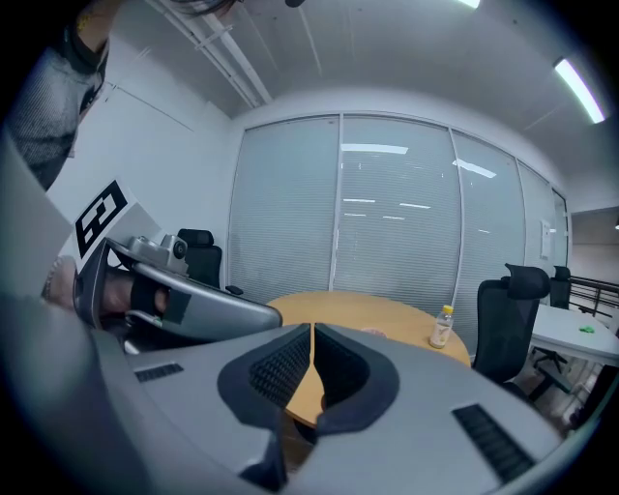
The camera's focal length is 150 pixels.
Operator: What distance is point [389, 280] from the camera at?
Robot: 105.1 centimetres
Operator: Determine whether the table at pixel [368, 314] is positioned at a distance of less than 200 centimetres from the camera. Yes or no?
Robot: yes
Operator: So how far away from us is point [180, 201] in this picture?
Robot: 101.1 centimetres
